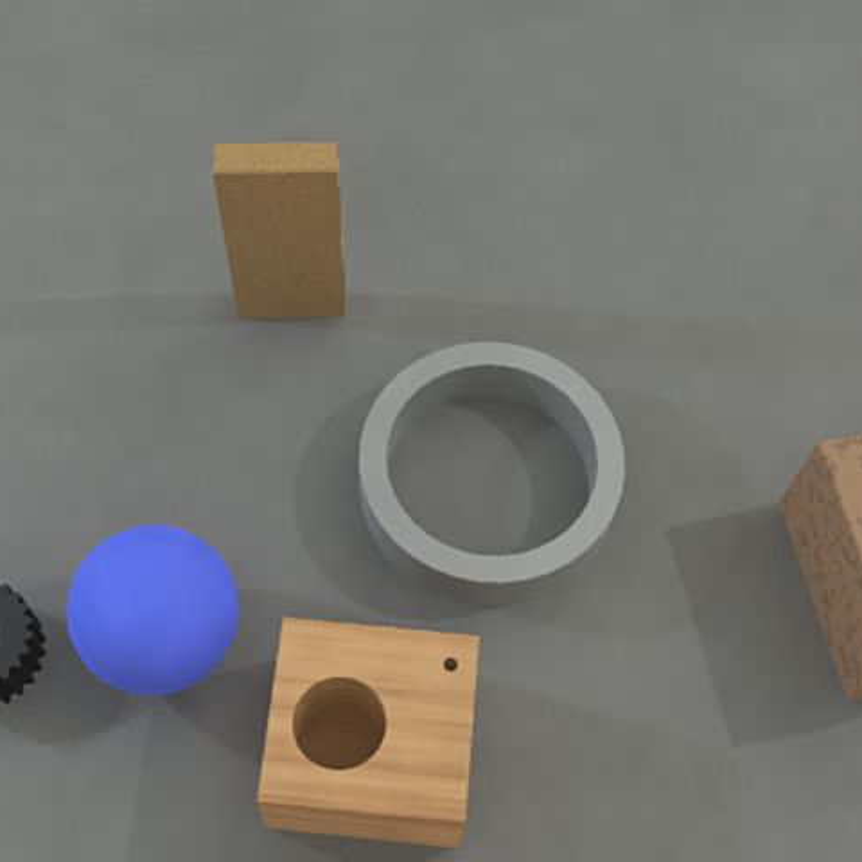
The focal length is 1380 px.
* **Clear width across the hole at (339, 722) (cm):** 3.0
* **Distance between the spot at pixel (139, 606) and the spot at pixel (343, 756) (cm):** 8.8
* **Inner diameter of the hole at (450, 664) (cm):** 0.5
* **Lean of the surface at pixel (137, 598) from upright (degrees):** 79
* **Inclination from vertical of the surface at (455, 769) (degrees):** 90
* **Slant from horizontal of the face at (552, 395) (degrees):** 89
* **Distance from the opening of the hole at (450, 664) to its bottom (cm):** 0.9
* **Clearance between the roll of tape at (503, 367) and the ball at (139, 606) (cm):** 5.4
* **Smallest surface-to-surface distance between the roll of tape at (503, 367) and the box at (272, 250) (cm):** 4.3
